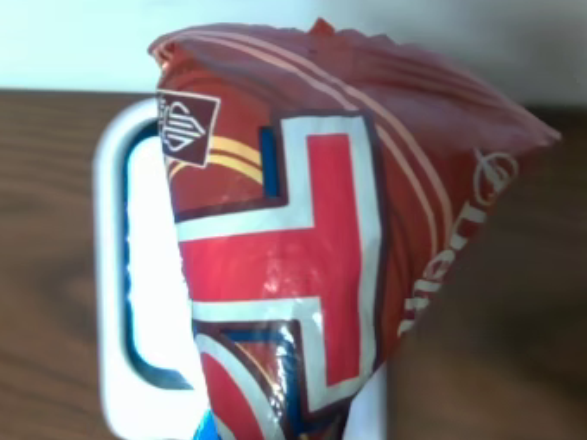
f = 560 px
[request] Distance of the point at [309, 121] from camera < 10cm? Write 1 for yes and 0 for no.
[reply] 1
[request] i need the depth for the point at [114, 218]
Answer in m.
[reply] 0.16m
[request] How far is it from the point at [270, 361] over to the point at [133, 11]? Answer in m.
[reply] 0.19m
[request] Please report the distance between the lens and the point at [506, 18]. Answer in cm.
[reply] 20cm
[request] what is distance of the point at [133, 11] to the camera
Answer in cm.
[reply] 22cm
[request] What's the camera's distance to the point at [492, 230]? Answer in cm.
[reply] 24cm
